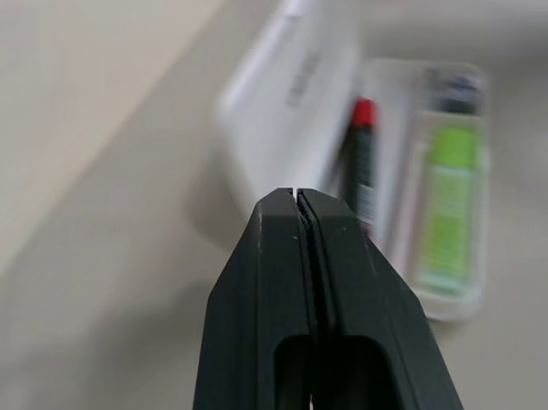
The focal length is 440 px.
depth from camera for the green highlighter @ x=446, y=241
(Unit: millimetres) 212 millimetres.
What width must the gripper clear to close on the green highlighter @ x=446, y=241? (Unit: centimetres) 2.3 centimetres.
